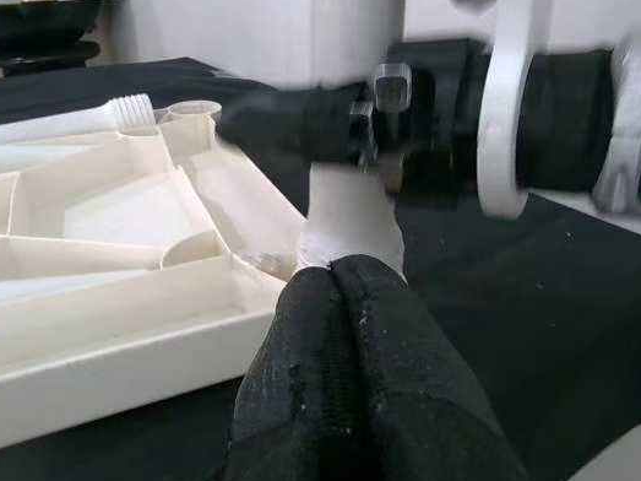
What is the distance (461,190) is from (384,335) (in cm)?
11.5

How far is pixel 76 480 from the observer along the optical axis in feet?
0.652

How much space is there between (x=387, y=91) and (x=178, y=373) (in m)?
0.142

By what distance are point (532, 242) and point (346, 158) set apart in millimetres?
283

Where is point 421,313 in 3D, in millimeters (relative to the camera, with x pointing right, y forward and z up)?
(15, 75, -11)

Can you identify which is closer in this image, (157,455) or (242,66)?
(157,455)

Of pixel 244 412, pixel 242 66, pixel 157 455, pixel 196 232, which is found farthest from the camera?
pixel 242 66

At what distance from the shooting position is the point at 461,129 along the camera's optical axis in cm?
15.9

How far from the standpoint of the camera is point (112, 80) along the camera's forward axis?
81.7 centimetres

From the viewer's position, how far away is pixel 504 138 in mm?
154

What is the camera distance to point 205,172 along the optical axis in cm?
41.5

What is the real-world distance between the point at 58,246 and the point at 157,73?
0.636 meters

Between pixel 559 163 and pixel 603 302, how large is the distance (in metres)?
0.217

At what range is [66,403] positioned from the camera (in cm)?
19.4

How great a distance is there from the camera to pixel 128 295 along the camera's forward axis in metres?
0.230

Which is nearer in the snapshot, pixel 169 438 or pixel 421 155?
pixel 421 155

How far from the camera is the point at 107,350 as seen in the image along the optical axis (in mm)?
193

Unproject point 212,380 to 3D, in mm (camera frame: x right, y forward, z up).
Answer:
(-47, 221, -61)

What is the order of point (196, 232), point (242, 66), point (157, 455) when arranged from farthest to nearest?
point (242, 66)
point (196, 232)
point (157, 455)

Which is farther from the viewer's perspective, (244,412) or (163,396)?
(163,396)

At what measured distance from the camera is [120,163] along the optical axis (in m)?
0.404

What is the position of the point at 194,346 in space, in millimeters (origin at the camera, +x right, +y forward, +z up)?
(-53, 211, -44)
